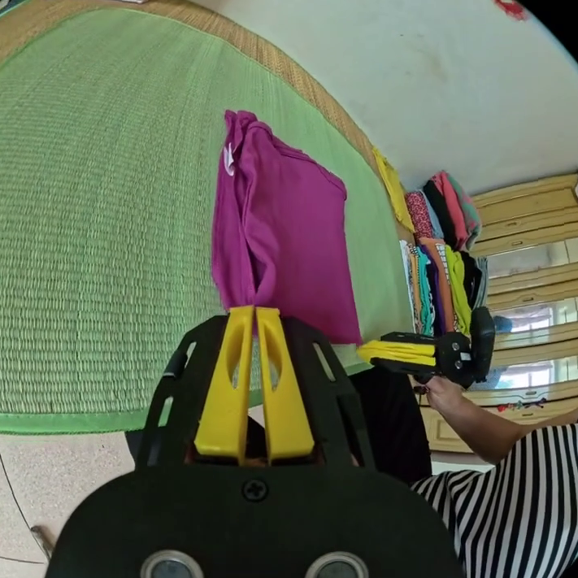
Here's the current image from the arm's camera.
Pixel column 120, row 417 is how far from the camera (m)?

0.127

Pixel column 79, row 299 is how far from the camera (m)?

0.130

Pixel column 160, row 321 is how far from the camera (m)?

0.178

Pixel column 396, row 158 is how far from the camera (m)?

1.189

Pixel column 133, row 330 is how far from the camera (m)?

0.158

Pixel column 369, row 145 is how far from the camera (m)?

1.023

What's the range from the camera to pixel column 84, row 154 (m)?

0.147

